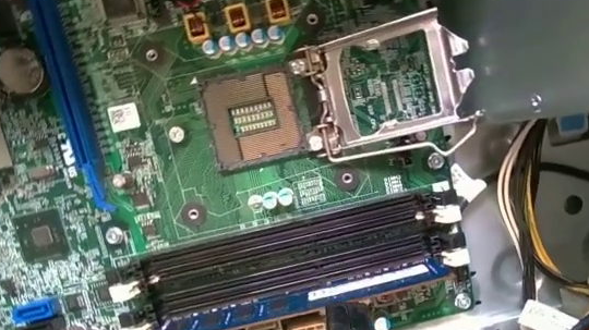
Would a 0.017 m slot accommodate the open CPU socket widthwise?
No
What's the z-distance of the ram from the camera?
0.188 m
